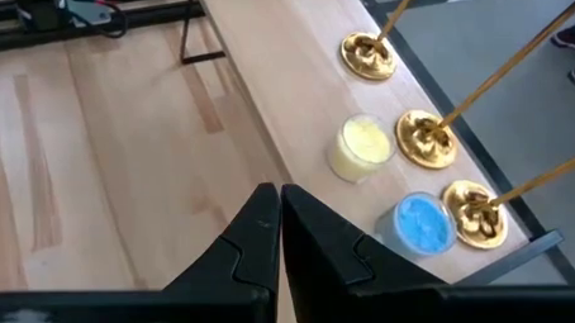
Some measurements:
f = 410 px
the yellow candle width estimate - 6.3cm.
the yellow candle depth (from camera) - 35.6cm.
